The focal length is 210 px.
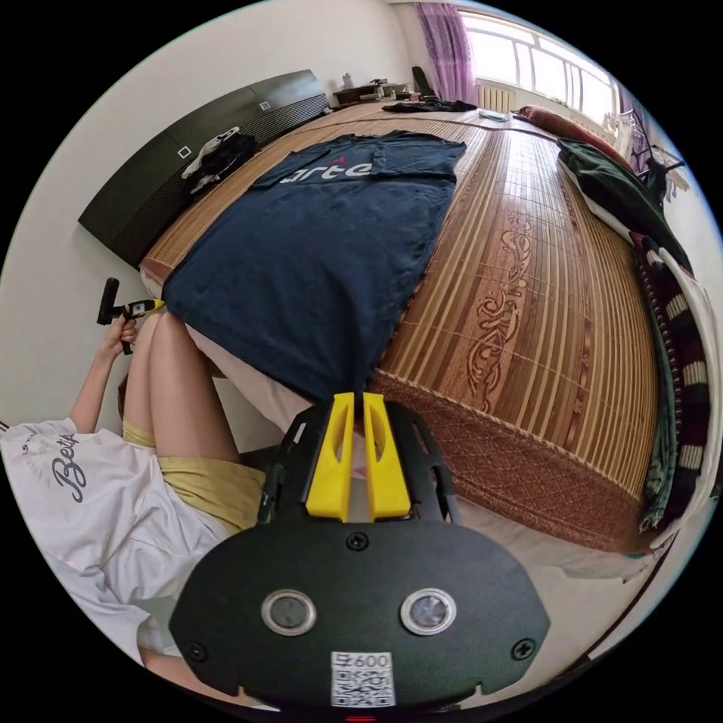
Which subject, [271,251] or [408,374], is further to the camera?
[271,251]

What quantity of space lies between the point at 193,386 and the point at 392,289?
487mm

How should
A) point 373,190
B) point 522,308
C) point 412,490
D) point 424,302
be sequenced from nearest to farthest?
point 412,490
point 522,308
point 424,302
point 373,190

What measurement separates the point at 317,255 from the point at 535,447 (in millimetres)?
385

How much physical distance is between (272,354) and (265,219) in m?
0.393

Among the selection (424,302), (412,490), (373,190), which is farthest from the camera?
(373,190)

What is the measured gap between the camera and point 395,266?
27.8 centimetres

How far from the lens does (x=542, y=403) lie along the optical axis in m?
0.152

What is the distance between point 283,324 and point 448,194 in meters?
0.384

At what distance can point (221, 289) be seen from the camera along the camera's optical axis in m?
0.375

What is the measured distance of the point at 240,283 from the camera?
0.362 meters

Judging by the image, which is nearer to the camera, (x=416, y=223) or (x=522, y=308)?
(x=522, y=308)

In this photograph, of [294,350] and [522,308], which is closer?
[522,308]

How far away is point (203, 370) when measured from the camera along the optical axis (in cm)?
45.3

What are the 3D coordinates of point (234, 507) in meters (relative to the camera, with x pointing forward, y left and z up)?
(0.341, 0.277, -0.312)

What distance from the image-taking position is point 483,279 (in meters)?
0.223

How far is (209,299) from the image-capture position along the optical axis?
1.212ft

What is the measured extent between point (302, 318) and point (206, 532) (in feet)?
1.426

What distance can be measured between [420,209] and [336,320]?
0.259 m

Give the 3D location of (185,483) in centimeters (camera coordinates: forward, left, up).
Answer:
(29.6, 36.0, -24.3)

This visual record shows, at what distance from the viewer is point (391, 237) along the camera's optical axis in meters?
0.302

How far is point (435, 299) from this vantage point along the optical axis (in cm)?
24.3

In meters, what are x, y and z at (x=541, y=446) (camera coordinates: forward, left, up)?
(0.138, -0.161, -0.073)
